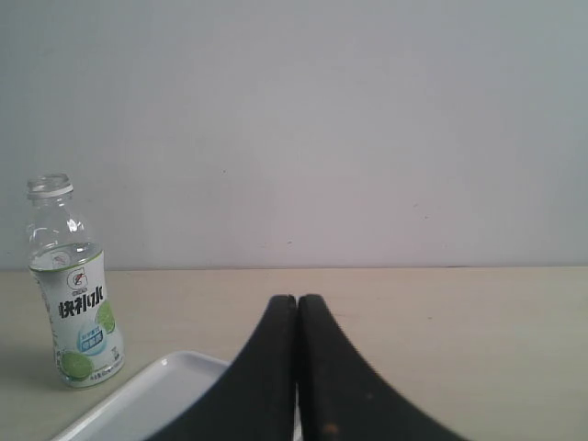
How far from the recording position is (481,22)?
59.3cm

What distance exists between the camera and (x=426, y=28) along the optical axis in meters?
0.599

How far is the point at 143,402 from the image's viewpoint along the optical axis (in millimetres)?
443

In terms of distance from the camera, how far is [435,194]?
0.683m

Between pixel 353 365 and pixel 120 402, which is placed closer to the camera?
pixel 353 365

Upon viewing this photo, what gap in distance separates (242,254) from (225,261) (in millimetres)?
30

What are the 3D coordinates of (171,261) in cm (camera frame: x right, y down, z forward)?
(-19.9, 9.7, 74.8)

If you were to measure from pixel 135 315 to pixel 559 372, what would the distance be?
50.2cm

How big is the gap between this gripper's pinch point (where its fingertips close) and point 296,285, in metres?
0.559

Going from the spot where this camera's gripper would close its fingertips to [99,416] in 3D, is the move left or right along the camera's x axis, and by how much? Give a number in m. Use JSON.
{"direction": "left", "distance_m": 0.179}

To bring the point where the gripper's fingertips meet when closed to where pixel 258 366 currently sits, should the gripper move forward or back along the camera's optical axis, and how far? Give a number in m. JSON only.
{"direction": "back", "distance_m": 0.038}

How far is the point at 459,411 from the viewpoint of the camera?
435mm

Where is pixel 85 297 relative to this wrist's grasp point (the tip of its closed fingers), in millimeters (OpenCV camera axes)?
(-201, 58, 323)

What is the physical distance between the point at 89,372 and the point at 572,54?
693mm

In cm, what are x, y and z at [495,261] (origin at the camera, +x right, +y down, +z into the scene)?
(32.1, 9.3, 72.0)

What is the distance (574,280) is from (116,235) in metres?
0.726

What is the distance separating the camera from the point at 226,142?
66.9 cm

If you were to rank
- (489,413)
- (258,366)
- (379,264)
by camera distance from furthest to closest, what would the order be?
(379,264) → (489,413) → (258,366)

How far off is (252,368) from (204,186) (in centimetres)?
63.1

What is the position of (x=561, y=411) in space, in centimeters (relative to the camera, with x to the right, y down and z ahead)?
(26.0, 20.1, 44.0)

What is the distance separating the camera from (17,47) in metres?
0.635

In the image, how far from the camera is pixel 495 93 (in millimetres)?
625

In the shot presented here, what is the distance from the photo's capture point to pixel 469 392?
46.1 cm

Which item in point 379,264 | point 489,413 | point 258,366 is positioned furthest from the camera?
point 379,264

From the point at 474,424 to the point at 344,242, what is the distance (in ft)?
1.120

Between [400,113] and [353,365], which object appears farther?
[400,113]

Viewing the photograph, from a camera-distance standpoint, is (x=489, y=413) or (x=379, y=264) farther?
(x=379, y=264)
